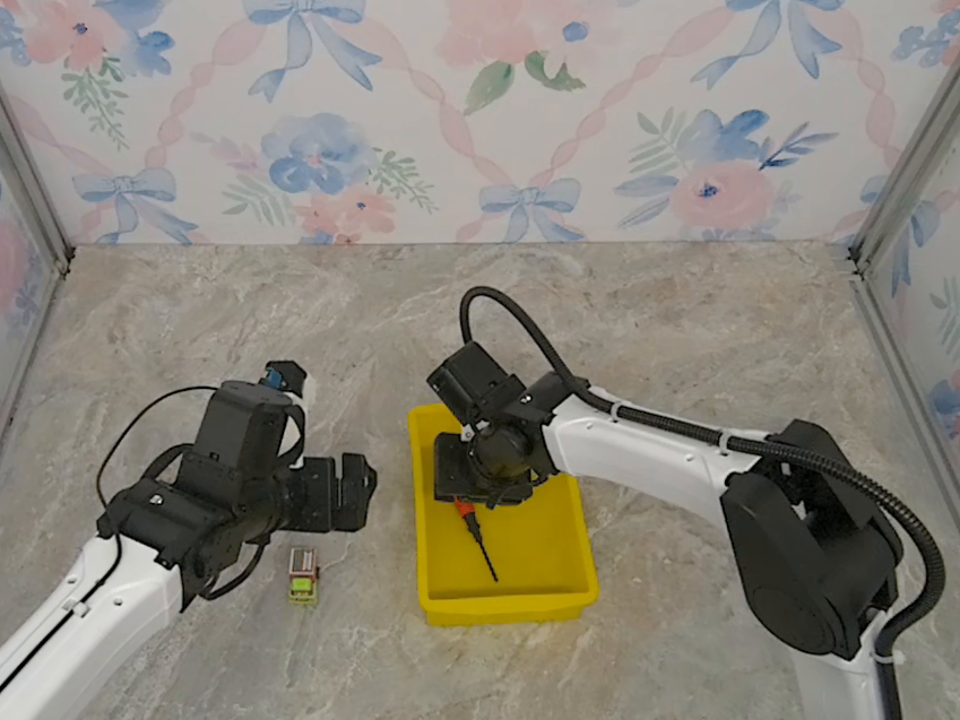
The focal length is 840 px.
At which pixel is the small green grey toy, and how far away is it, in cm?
(304, 567), 88.9 cm
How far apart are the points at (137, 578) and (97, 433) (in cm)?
55.0
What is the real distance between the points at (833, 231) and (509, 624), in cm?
77.7
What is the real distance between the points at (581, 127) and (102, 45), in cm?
60.5
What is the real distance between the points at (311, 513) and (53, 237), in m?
0.72
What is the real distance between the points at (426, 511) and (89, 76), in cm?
67.3
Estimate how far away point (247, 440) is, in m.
0.62
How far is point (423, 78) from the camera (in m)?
1.05
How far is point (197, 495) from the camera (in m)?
0.62
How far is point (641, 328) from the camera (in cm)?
114.2
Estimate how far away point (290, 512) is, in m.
0.71
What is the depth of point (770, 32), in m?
1.00
